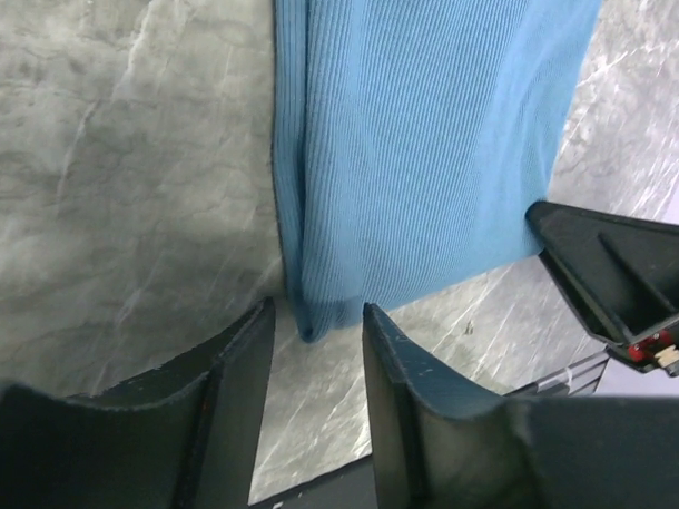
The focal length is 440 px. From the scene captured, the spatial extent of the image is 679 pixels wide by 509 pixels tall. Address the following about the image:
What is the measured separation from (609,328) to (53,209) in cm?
23.3

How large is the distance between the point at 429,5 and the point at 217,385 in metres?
0.132

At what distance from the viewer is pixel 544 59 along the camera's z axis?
200 mm

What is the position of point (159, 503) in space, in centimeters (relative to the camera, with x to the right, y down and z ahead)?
(-2.6, 3.7, 6.3)

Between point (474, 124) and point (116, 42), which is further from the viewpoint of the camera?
point (474, 124)

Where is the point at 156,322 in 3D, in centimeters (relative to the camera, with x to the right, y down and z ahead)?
(-5.3, 2.0, 12.5)

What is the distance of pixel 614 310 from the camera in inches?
8.34

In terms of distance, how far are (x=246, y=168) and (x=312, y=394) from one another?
105 millimetres

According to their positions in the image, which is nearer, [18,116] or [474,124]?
[18,116]

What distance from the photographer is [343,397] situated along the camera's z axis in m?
0.203

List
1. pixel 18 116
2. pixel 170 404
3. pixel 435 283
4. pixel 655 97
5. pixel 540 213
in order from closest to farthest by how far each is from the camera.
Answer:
pixel 170 404, pixel 18 116, pixel 435 283, pixel 540 213, pixel 655 97

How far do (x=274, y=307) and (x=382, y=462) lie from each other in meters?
0.075

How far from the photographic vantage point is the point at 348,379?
7.93 inches

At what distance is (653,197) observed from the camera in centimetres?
47.6

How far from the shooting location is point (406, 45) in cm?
14.2

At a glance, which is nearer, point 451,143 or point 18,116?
point 18,116

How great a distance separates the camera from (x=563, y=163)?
0.915ft

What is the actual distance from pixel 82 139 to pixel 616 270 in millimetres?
231

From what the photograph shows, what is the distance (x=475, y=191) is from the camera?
19.0 centimetres

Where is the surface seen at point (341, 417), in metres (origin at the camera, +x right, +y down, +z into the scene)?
(0.001, 0.078, 0.208)

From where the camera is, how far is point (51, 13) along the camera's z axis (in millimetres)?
86

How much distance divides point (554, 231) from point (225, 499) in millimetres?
202

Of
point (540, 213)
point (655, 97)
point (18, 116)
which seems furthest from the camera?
point (655, 97)
